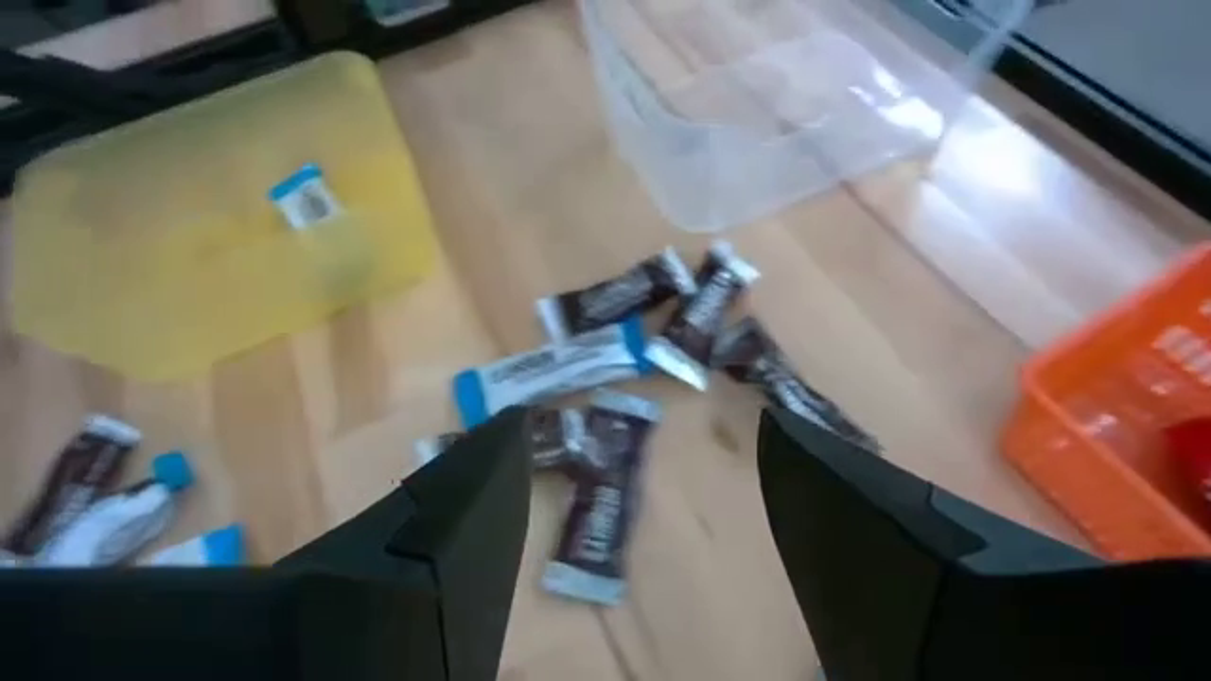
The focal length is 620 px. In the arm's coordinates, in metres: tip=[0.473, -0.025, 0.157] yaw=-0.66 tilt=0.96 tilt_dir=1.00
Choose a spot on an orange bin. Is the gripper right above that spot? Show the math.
Orange bin: pixel (1117, 384)
Spot straight below the gripper: (683, 611)
Gap right in the image ≈ 0.196 m
Gap up in the image ≈ 0.086 m
Image right, in the arm's axes = (cos(yaw), sin(yaw)) = (cos(-0.66), sin(-0.66)) = (0.790, -0.613)
Image up, in the arm's axes = (-sin(yaw), cos(yaw)) = (0.613, 0.790)
Move = gap right × image right + gap up × image up = 0.196 × (0.790, -0.613) + 0.086 × (0.613, 0.790) = (0.208, -0.052) m
Target = tip + move = (0.473, -0.025) + (0.208, -0.052) = (0.681, -0.077) m
Length of the move = √(0.208² + (-0.052)²) = 0.214 m
Lined up (within 0.02 m)? 0.214 ≥ 0.02, so no
